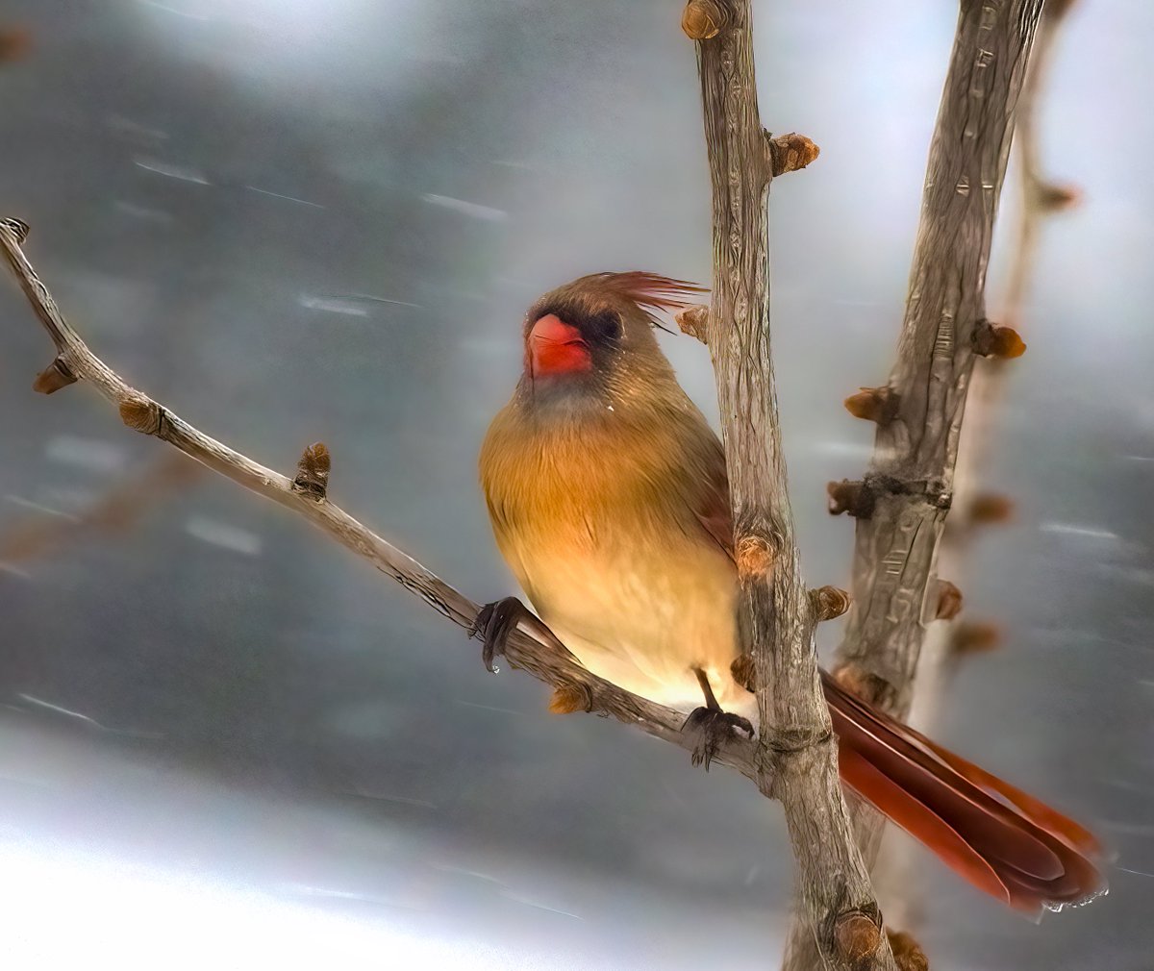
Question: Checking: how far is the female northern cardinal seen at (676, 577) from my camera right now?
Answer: ~38.3 centimeters.

